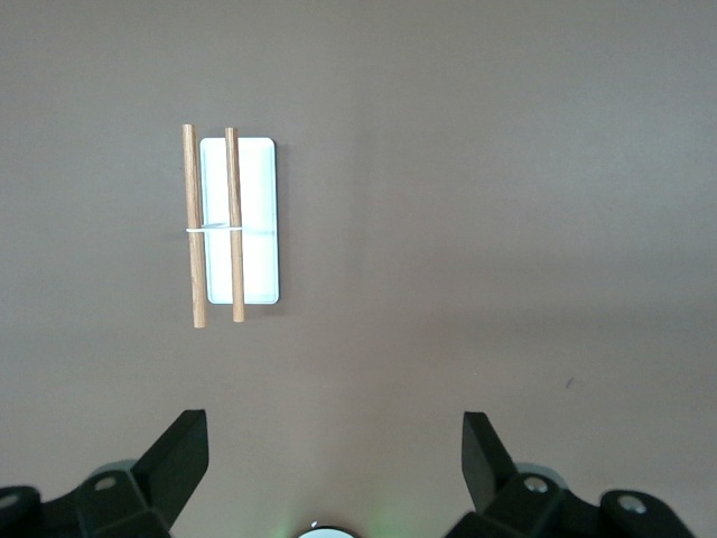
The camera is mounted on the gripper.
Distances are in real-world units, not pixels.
A straight line from the spot at 627,225 to the spot at 21,456 would be one hundred one centimetres long.
From the lens, the spot at 627,225 is about sixty-three centimetres away.
The spot at 545,293 has a depth from the camera of sixty-four centimetres.
The spot at 227,309 lies at a distance from the spot at 583,393 of about fifty-six centimetres.
The 3D distance between the spot at 161,332 and the spot at 545,293 comes to fifty-eight centimetres.
The spot at 401,434 lies at roughly sixty-eight centimetres from the camera.
